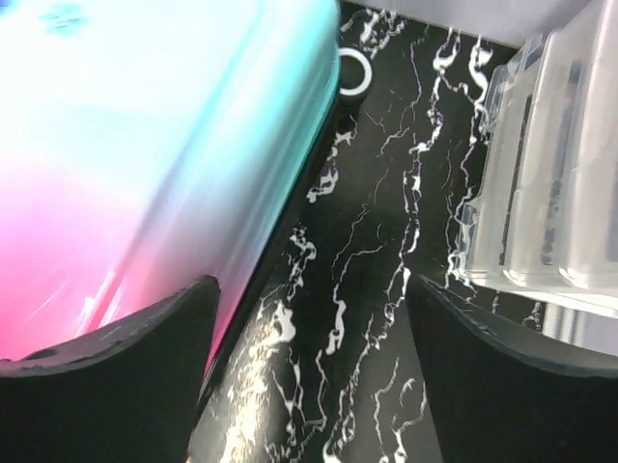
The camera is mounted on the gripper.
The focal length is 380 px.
- How distant is the luggage located at [145, 145] from the organizer located at [550, 165]?
- They're about 29.8 centimetres apart.
- Judging from the image, how far is pixel [72, 391] from pixel [416, 150]?
- approx 38.1 centimetres
- How much further from the lens than the luggage located at [145, 145] is the organizer located at [550, 165]?
- Estimated 15.9 centimetres.
- Which one is more in the foreground, pixel [271, 144] or pixel [273, 360]?
- Pixel [271, 144], it seems.
- What is the distance between the camera and pixel [525, 321]?
- The camera is 38.1 centimetres from pixel [525, 321].
